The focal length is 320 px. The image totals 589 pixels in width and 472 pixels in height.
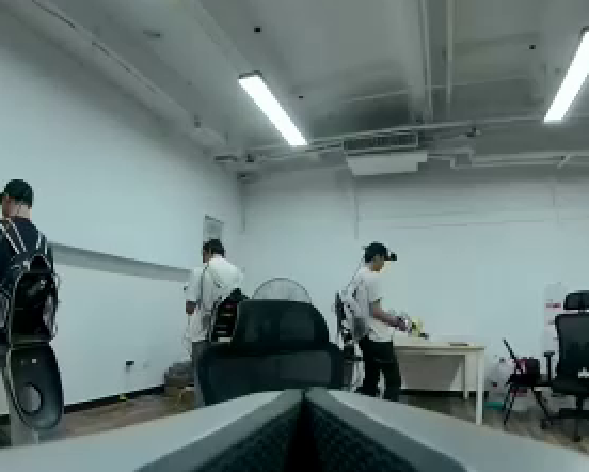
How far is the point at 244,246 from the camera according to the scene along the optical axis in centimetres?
495.6

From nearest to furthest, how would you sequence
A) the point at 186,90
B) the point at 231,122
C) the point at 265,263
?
the point at 186,90 → the point at 231,122 → the point at 265,263

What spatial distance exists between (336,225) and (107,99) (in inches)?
124.70

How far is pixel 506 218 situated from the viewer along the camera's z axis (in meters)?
3.61

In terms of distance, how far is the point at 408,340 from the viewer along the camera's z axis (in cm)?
324.8

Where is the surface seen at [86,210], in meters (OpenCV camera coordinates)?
(-1.873, -0.226, 2.634)

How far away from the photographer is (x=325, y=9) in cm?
239.4

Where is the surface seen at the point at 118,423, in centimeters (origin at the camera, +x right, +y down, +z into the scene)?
(-153.1, 163.0, 239.8)

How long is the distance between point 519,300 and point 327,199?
2.84 m

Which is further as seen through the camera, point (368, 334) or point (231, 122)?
point (231, 122)

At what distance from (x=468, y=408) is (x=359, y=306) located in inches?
73.30

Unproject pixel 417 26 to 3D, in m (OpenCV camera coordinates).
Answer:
(1.055, -1.815, 2.401)

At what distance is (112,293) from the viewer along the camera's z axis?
9.589 feet

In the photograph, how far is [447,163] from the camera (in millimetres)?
4030

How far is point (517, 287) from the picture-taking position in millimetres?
3414

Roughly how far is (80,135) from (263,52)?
1876 millimetres

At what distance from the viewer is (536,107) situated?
3484 millimetres

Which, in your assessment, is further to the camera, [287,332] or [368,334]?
[368,334]

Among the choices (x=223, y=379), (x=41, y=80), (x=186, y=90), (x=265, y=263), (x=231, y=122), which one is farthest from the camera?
(x=265, y=263)

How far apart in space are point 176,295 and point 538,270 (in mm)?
4411

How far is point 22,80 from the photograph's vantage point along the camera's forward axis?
197.9 centimetres

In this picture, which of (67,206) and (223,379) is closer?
(223,379)

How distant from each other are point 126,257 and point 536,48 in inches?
186.74
